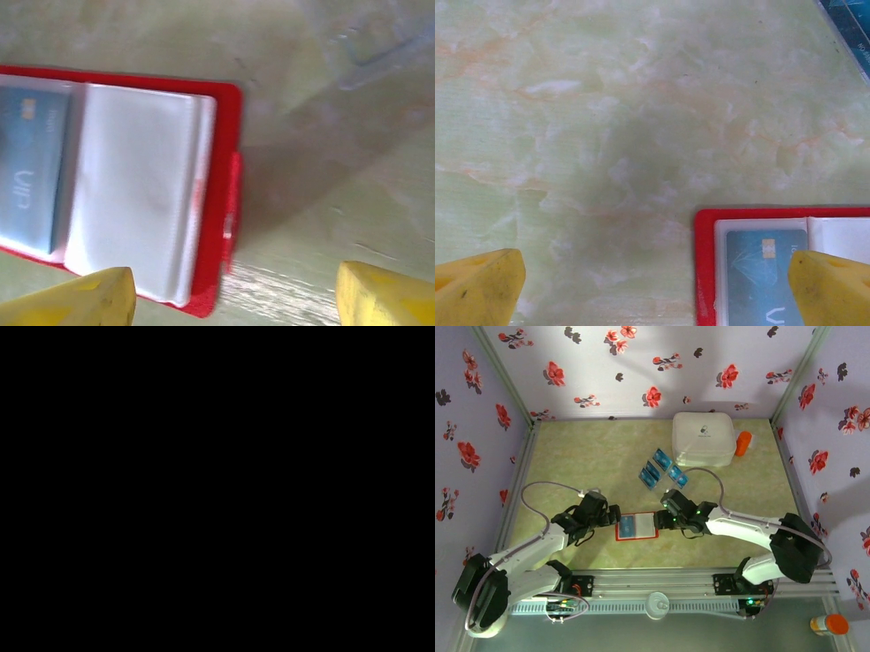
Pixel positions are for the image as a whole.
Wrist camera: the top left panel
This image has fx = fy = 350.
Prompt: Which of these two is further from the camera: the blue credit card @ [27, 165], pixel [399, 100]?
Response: The blue credit card @ [27, 165]

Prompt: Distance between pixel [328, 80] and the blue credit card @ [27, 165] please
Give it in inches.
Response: 6.3 inches

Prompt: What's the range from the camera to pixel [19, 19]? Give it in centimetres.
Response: 20.1 centimetres

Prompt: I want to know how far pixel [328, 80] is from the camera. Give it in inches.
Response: 5.5 inches

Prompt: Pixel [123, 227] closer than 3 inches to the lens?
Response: No

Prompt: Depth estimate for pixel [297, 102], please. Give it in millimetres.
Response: 145 millimetres

